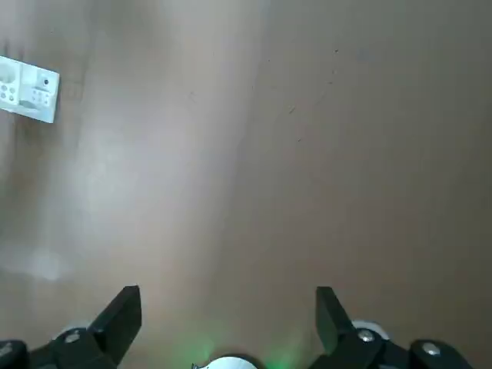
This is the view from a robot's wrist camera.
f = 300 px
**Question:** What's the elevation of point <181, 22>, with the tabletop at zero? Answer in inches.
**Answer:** 0.0

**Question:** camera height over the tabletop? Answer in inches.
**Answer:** 22.7

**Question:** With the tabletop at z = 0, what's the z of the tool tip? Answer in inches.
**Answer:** 17.1

